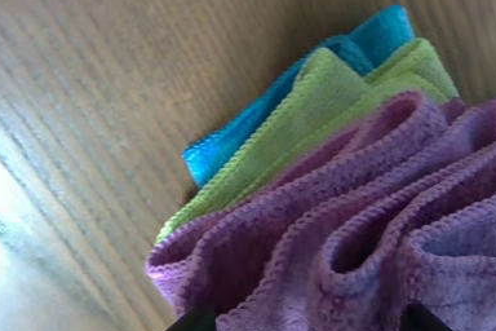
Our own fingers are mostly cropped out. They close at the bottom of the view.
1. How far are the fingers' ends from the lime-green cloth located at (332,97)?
The straight-line distance between the gripper tips and the lime-green cloth is 8.5 cm.
